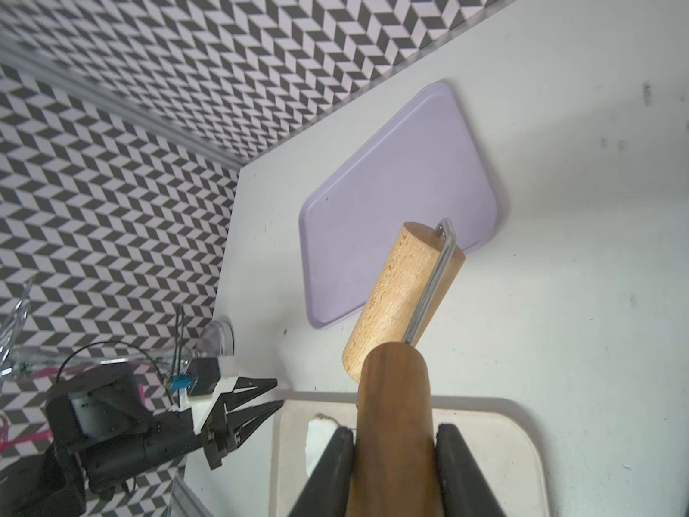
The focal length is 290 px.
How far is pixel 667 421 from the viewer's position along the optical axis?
0.552ft

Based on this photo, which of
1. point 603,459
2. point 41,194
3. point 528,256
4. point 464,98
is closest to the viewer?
point 603,459

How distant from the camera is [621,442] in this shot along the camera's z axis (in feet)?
0.59

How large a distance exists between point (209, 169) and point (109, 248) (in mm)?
269

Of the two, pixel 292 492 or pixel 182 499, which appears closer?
pixel 292 492

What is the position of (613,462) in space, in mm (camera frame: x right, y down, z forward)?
(186, 131, 181)

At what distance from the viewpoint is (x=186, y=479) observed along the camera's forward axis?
62.8cm

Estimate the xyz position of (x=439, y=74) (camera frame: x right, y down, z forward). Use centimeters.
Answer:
(12.4, -22.0, 36.9)

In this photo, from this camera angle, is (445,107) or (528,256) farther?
(445,107)

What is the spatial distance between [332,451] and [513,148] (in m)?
0.31

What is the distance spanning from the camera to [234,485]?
497 mm

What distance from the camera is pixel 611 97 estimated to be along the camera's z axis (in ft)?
0.76

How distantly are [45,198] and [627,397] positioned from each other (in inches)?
34.23

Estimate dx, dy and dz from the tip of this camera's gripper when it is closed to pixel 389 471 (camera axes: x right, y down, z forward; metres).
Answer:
(-0.002, -0.006, -0.025)

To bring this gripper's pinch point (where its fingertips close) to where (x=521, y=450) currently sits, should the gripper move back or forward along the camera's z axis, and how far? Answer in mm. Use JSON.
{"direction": "forward", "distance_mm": 126}

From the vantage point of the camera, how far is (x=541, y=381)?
21.9 cm

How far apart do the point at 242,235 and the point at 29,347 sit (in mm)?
415

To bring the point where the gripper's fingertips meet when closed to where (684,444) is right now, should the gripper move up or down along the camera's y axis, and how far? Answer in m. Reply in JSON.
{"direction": "down", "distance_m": 0.055}

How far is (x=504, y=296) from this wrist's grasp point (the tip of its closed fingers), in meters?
0.21

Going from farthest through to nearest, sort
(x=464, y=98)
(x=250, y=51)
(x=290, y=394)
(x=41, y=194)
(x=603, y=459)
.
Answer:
(x=41, y=194) → (x=250, y=51) → (x=290, y=394) → (x=464, y=98) → (x=603, y=459)

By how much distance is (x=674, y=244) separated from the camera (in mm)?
184

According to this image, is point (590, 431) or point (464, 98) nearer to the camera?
point (590, 431)

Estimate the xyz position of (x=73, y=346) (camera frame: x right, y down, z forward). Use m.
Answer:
(-0.536, 0.165, 0.618)

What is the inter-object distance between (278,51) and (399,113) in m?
0.22

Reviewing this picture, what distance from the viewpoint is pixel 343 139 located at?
48.3cm

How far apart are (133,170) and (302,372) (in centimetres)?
56.9

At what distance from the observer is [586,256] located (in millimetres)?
217
